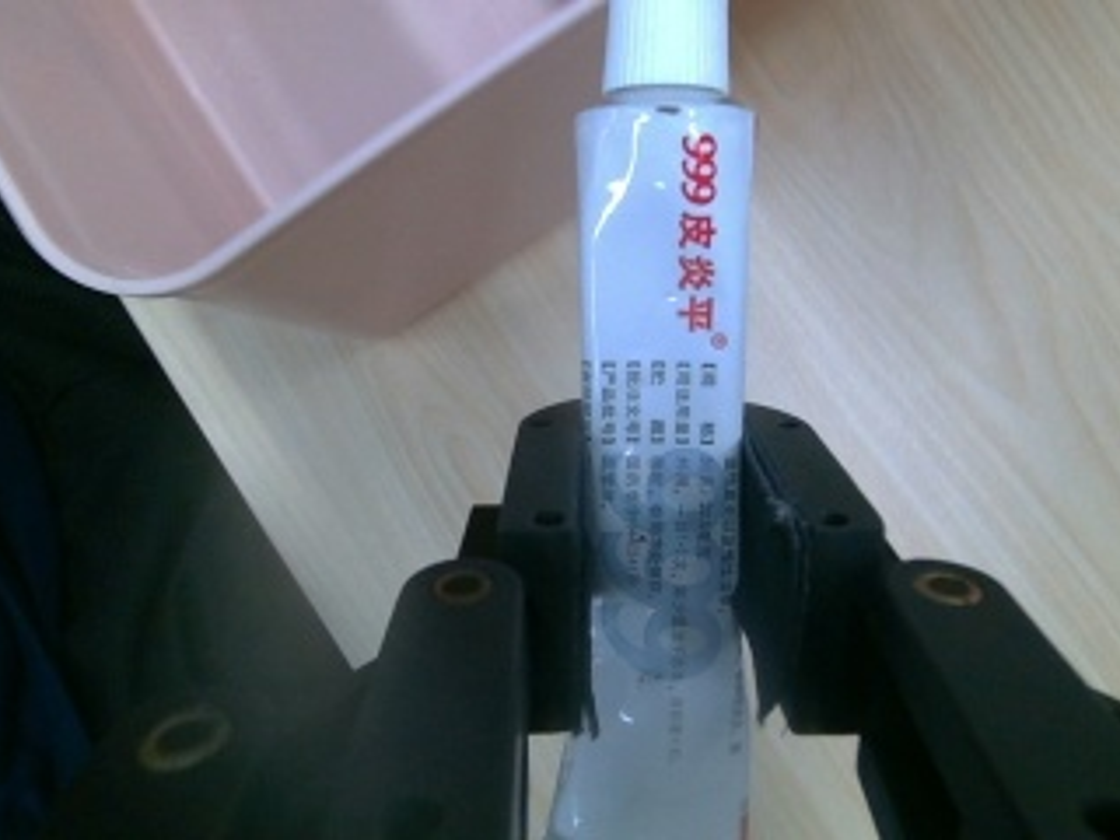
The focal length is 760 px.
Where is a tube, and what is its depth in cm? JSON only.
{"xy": [656, 775], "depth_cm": 9.5}
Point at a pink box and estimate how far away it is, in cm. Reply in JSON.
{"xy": [288, 159], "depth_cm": 26.2}
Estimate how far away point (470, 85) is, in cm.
13.0
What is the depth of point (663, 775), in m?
0.095
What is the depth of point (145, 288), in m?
0.135
